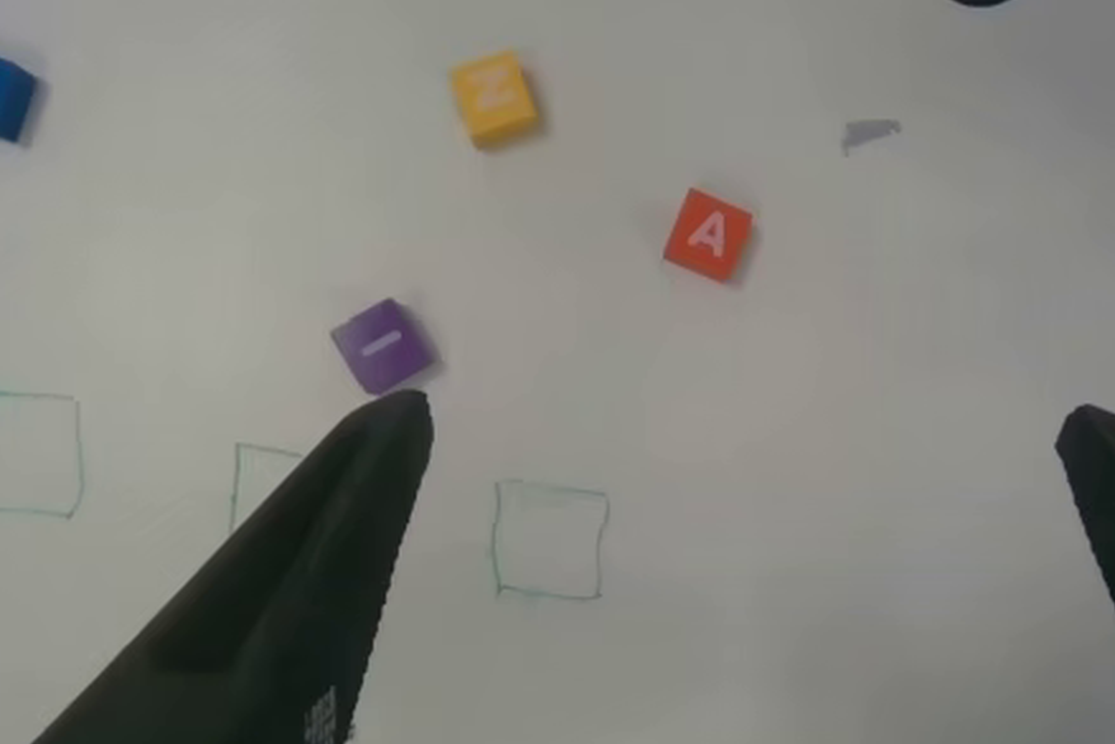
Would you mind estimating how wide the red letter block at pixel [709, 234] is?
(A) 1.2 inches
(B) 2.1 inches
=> A
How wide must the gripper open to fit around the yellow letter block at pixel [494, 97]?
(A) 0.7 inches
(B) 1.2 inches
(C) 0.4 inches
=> B
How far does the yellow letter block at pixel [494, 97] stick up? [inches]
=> 0.6 inches
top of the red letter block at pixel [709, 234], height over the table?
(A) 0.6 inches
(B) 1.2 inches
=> A
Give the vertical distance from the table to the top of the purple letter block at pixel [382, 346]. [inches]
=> 0.6 inches
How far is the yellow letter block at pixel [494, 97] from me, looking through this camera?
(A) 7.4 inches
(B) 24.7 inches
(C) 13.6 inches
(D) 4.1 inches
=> C
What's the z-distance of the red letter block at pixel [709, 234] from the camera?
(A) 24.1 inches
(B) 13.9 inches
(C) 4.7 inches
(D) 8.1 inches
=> B
